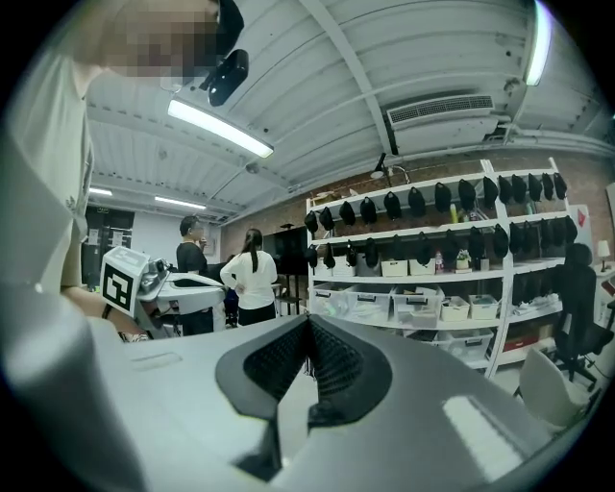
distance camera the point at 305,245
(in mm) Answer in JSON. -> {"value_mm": 2060}
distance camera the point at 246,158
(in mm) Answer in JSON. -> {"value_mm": 2097}
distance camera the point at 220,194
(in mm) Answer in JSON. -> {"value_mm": 3363}
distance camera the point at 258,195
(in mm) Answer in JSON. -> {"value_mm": 3623}
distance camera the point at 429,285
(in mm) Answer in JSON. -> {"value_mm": 1201}
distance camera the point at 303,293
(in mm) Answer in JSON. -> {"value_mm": 2368}
